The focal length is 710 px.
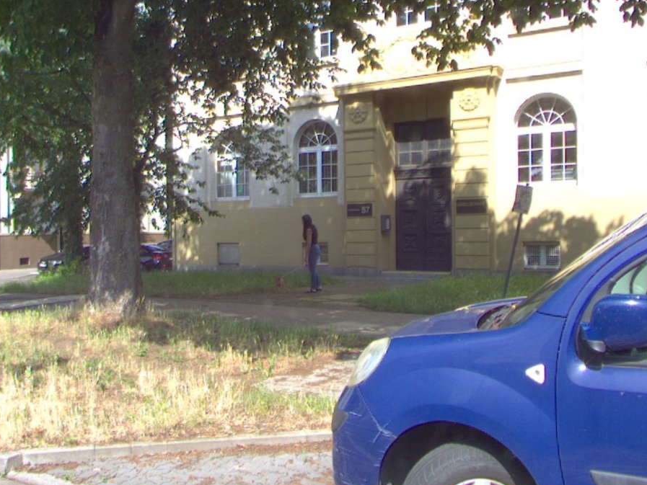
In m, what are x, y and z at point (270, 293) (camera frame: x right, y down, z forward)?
(-1.21, 1.07, 15.44)

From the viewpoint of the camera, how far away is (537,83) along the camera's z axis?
62.9 feet

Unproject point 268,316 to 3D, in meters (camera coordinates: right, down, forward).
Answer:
(-0.91, 1.14, 11.37)

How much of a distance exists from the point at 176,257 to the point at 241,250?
9.19 ft

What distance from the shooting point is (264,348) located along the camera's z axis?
8.12 meters

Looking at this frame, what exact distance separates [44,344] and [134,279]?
196 cm

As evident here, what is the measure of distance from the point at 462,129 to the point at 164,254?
13.1 meters

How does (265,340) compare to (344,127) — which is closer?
(265,340)

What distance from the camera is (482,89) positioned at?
63.3ft

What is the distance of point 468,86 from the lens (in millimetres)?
19457

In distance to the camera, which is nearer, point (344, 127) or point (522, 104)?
point (522, 104)

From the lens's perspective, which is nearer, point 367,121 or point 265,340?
point 265,340

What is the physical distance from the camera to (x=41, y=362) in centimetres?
718

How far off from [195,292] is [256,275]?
4.74 m

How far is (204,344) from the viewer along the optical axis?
831 cm

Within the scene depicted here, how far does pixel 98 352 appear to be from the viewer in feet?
26.4

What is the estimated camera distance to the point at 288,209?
74.0 ft

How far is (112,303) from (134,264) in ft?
1.99

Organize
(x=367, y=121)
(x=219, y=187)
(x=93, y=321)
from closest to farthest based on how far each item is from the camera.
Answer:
(x=93, y=321)
(x=367, y=121)
(x=219, y=187)

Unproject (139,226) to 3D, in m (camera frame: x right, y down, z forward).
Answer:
(-2.67, -0.22, 10.01)

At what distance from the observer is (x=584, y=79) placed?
18.6 m

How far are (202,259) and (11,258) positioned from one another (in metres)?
16.8

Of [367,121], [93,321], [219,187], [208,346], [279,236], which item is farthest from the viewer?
[219,187]
